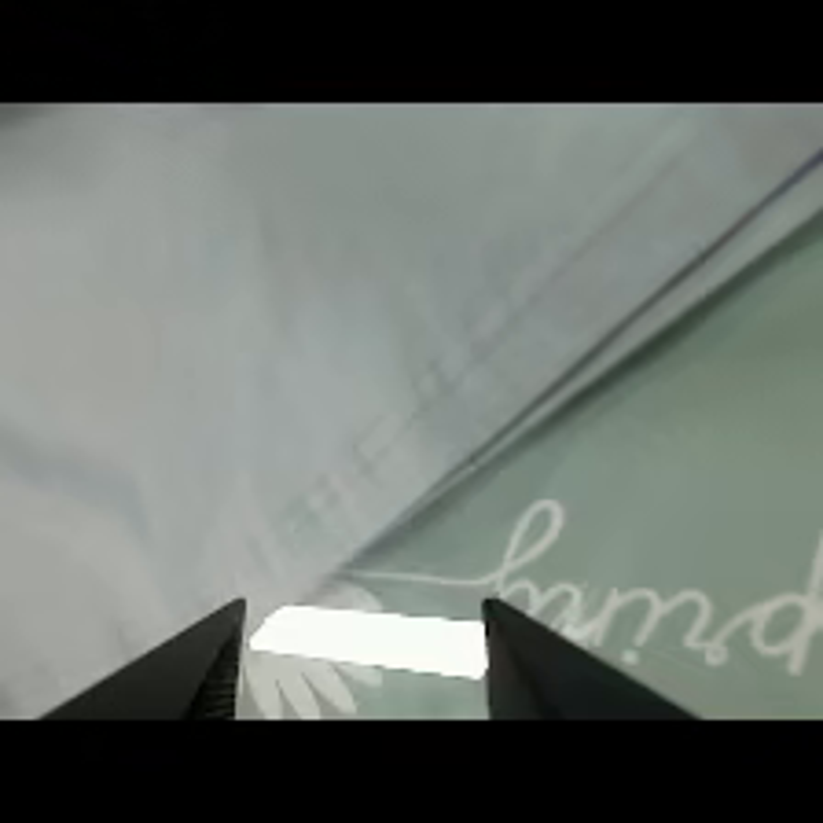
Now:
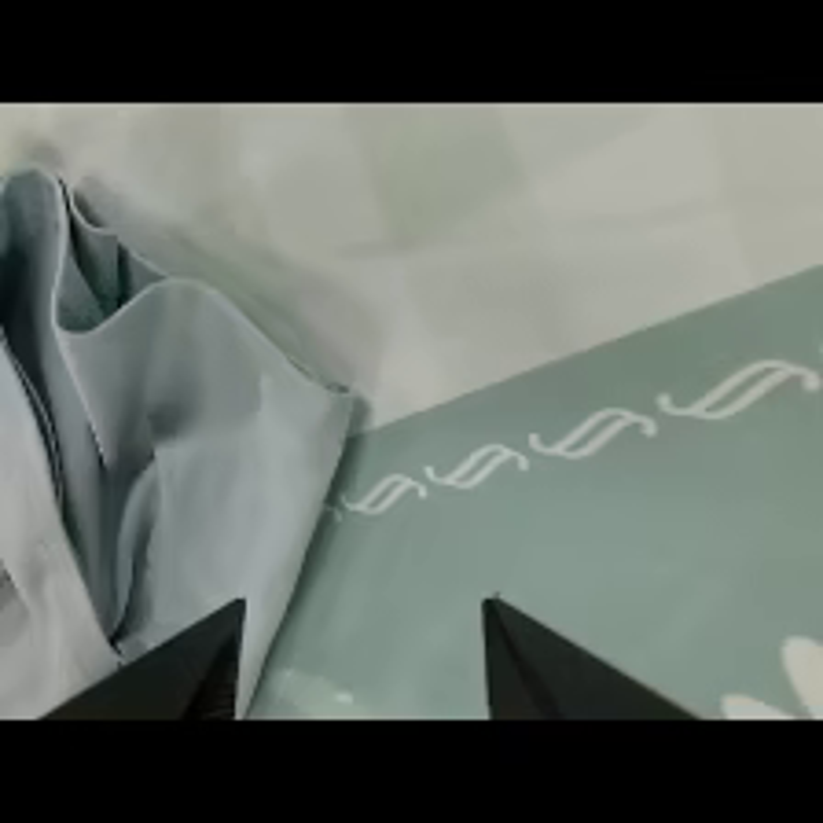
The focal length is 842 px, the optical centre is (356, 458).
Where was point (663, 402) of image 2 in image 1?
out of view
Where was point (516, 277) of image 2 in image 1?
out of view
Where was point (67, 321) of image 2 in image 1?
out of view
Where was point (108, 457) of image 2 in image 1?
out of view
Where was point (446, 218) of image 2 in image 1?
out of view
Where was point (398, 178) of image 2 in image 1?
out of view
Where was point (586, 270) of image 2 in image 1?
out of view
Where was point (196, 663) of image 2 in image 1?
on the gripper
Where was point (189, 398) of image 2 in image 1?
out of view
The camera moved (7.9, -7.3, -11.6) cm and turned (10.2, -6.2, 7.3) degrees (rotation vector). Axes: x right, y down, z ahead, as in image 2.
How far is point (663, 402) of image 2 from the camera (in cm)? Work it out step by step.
Same point in image 1: out of view, so can't triangulate
Estimated depth ~ 18.4 cm
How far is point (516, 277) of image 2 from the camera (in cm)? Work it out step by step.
Same point in image 1: out of view, so can't triangulate
Estimated depth ~ 19.7 cm
